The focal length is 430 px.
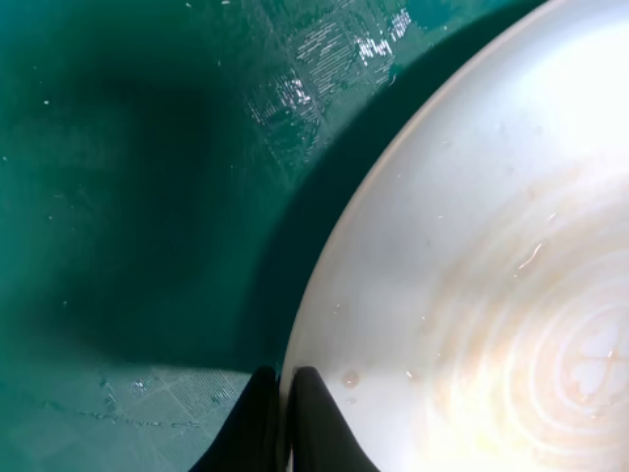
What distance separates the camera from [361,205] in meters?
0.094

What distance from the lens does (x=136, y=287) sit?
0.091m

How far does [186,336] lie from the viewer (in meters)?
0.096

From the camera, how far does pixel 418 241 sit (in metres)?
0.098

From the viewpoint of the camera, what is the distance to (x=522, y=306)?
0.108 m

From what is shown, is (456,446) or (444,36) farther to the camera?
(456,446)

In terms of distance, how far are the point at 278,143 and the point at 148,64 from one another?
0.097 ft

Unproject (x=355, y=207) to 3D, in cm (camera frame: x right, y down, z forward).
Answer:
(0.9, -0.6, 9.4)

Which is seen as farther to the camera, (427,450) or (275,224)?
(427,450)

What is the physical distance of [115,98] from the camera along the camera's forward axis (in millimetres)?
80

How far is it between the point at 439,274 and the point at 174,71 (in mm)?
73

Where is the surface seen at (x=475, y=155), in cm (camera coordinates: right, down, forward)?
(3.5, -1.8, 9.5)

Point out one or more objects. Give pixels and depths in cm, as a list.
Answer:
- plate [520, 262]: 10.5 cm

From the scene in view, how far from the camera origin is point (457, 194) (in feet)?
0.319

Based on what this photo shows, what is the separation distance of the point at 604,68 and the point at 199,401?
11.9 cm

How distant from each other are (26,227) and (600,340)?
141 mm

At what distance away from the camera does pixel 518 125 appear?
0.096m
